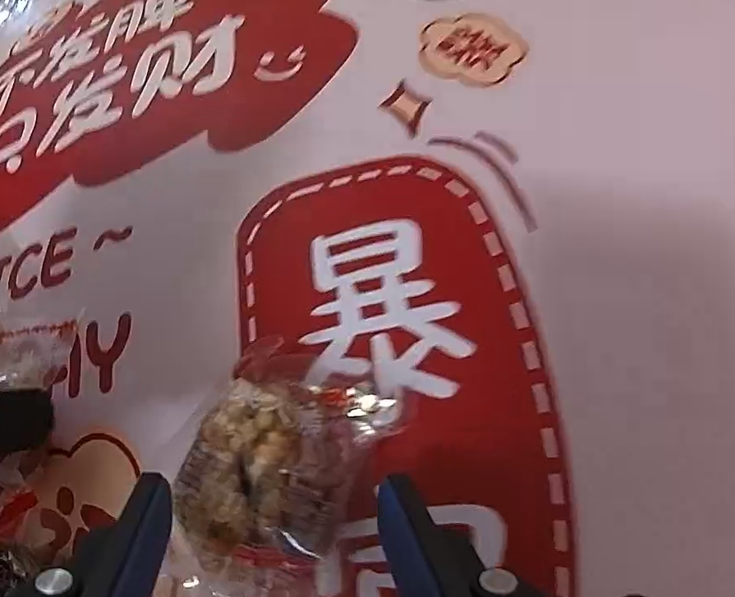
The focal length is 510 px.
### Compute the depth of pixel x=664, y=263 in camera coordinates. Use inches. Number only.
5.9

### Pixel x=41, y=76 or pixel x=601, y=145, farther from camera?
pixel x=41, y=76

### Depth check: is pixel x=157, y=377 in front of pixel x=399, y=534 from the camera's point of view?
No.

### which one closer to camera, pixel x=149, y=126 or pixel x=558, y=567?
pixel x=558, y=567

